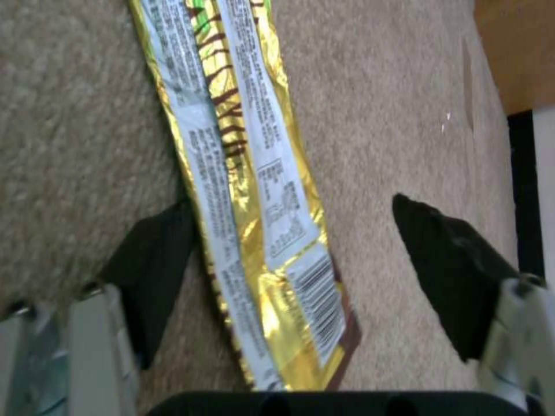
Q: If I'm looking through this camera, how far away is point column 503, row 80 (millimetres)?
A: 664 mm
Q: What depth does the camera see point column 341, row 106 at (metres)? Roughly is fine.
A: 0.20 m
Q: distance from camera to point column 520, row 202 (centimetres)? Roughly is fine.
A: 68 cm
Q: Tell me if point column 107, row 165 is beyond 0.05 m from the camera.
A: yes
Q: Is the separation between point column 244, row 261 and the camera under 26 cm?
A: yes
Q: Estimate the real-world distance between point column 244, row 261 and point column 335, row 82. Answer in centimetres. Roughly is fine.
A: 13 cm
